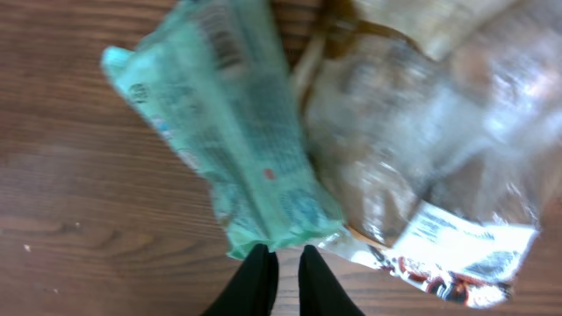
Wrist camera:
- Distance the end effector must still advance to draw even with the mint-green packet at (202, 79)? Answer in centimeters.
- approx. 4.9 cm
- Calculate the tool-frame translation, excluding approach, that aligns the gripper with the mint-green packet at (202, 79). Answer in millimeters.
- 32 mm left, then 50 mm up
